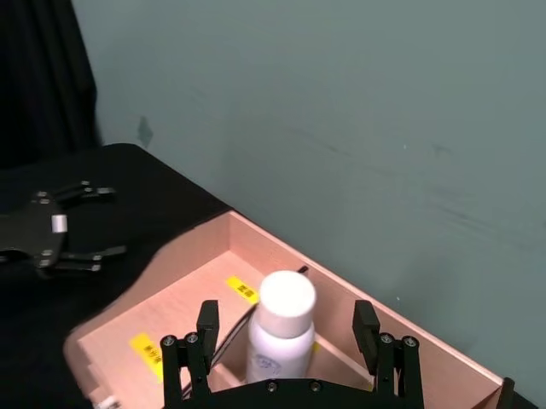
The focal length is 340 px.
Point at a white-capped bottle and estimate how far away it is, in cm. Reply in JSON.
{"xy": [281, 328], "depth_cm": 19.9}
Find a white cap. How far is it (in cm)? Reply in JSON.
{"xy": [287, 291], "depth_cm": 20.3}
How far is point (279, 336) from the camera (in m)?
0.20
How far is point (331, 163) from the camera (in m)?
0.43
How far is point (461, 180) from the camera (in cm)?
33.1
